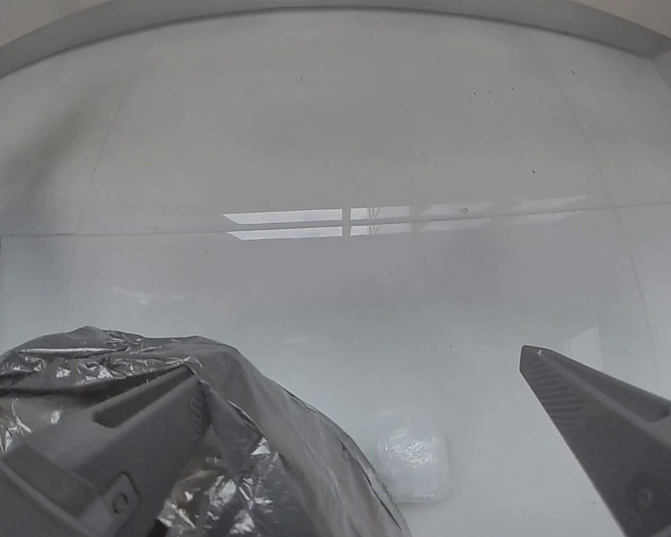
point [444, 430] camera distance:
0.29 m
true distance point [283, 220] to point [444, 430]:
0.29 m
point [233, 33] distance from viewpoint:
0.44 m
